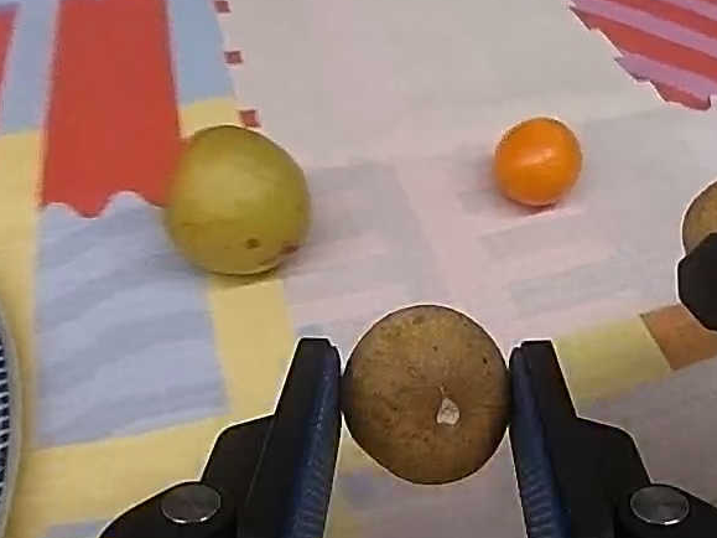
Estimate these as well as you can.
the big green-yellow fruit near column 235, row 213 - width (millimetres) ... 44
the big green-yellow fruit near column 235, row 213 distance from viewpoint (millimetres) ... 223
